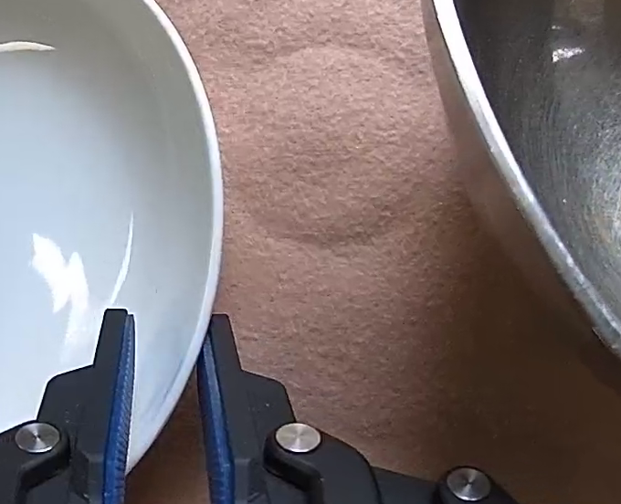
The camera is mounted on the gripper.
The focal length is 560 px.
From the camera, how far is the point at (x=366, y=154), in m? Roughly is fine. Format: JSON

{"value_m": 0.14}

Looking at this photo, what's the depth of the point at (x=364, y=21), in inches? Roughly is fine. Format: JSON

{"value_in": 6}

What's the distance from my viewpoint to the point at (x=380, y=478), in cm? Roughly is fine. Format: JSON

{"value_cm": 8}

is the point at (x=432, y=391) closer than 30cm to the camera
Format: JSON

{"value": true}

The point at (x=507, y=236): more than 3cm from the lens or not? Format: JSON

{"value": true}

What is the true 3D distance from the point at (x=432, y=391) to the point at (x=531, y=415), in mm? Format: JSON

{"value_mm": 27}

